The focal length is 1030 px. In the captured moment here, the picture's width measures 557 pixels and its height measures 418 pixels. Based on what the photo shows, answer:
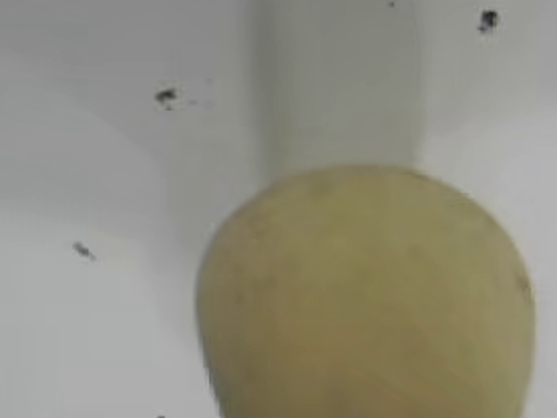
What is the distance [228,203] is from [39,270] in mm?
32

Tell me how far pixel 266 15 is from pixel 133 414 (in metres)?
0.070

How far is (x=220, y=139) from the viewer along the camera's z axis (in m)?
0.146

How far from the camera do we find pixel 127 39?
0.141 metres

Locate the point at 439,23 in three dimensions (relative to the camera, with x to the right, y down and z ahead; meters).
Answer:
(0.021, -0.025, 0.135)

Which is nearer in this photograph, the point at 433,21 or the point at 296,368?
the point at 296,368

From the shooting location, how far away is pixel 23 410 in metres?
0.171

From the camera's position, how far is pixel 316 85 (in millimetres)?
140

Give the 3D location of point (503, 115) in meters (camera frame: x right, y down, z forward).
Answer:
(0.031, -0.013, 0.139)

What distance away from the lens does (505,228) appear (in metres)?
0.146

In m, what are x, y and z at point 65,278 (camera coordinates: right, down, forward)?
(-0.032, 0.010, 0.159)

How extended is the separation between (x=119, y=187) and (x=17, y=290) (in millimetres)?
25

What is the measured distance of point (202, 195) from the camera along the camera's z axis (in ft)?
0.492

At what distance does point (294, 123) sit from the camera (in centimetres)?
14.3

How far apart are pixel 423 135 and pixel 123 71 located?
0.042 meters

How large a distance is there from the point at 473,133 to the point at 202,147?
1.50 inches

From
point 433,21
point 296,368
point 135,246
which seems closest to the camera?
point 296,368

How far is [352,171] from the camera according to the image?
14.5cm

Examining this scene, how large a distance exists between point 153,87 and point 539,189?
2.20 inches

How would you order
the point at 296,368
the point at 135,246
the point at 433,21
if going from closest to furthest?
1. the point at 296,368
2. the point at 433,21
3. the point at 135,246

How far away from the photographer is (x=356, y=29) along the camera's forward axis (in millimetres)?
136
